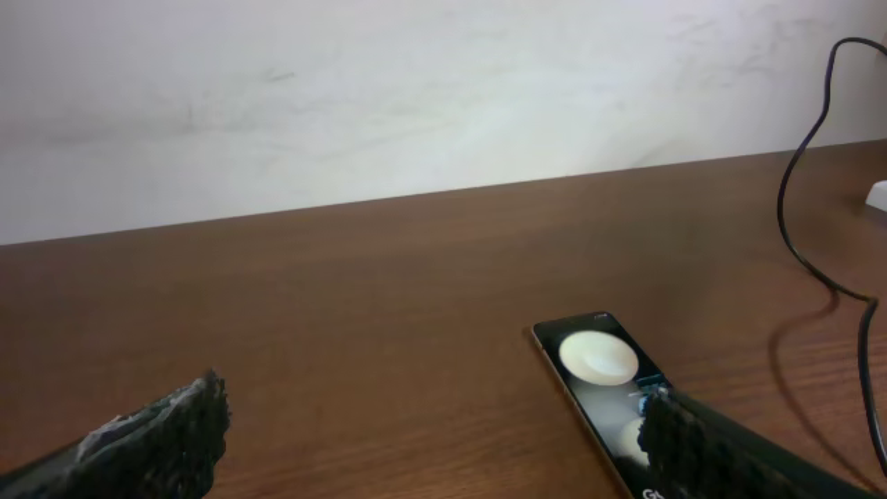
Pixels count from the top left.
Does aligning the hand with the phone involve moving right?
A) No
B) Yes
B) Yes

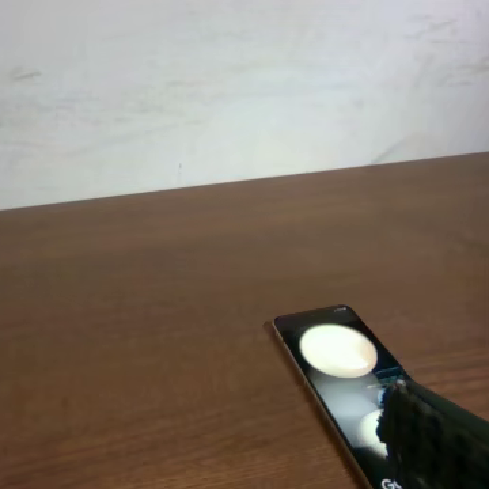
Does aligning the hand with the phone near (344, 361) involve moving right?
A) No
B) Yes
B) Yes

